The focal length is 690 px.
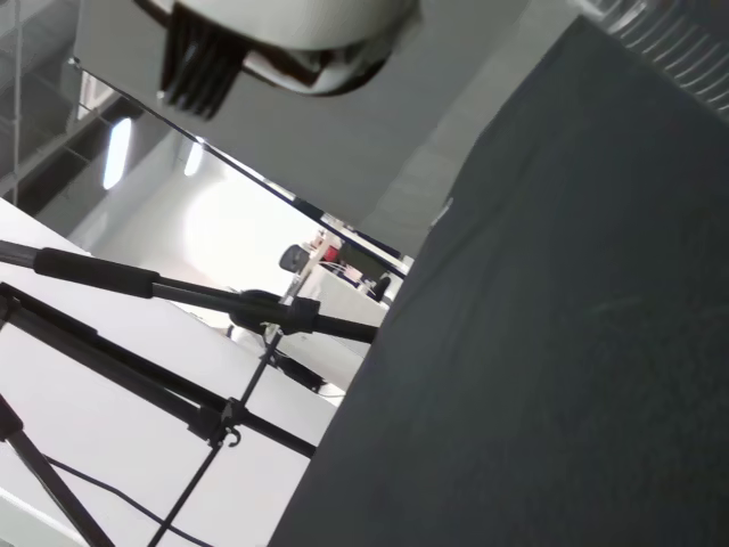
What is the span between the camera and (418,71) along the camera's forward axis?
177.4 cm

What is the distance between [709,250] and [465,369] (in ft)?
0.546

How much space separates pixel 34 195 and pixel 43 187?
4.78 inches

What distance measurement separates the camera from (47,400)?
1.939 m

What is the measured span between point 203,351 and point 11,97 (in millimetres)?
4757

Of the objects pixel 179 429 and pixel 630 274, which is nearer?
pixel 630 274

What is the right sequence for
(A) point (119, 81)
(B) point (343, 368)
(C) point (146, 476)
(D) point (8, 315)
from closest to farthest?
(D) point (8, 315) → (C) point (146, 476) → (A) point (119, 81) → (B) point (343, 368)

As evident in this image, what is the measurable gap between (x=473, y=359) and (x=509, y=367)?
5.4 centimetres

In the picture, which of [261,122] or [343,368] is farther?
[343,368]

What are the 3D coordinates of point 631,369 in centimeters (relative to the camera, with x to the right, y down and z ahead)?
(8.2, 3.0, 21.7)

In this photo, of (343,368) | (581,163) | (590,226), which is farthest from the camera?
(343,368)

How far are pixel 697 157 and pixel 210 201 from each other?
732.9 cm

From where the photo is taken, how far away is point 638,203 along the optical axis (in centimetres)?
28.9

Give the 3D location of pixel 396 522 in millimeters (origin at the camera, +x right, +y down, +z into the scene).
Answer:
(14, 115, 323)

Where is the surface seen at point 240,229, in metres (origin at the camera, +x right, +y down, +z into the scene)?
(-1.328, -0.474, 7.296)

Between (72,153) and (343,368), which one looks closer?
(343,368)

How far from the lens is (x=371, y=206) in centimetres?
228.1

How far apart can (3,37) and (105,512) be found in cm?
510.3

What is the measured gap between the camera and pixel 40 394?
194.2cm

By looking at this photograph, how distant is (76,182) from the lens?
7.195 metres

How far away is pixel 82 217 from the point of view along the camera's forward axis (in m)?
7.182

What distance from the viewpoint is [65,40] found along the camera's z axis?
6.322m

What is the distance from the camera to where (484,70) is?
1.718 metres
